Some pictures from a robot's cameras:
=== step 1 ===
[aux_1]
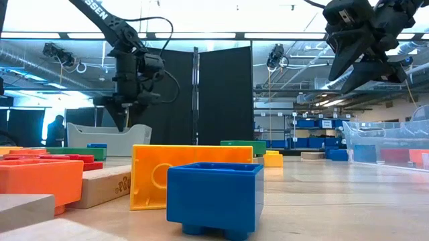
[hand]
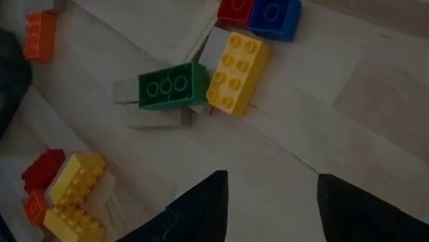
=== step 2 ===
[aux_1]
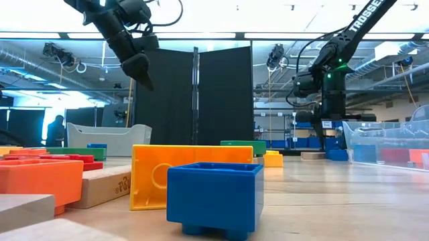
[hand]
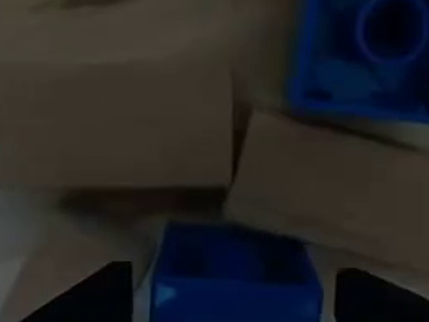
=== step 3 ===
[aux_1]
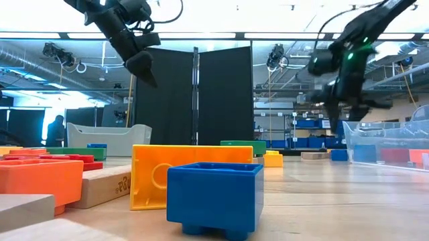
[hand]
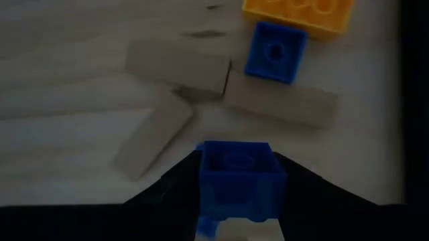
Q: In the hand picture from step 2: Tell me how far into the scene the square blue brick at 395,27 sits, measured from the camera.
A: 10.5 cm
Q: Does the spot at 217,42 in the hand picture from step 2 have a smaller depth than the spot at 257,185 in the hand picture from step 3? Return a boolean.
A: false
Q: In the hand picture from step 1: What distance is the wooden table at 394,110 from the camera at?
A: 19.7 cm
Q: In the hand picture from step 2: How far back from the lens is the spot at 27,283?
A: 11.9 cm
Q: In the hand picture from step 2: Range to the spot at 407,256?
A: 11.7 cm
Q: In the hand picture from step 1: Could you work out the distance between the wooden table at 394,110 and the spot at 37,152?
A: 44.9 cm
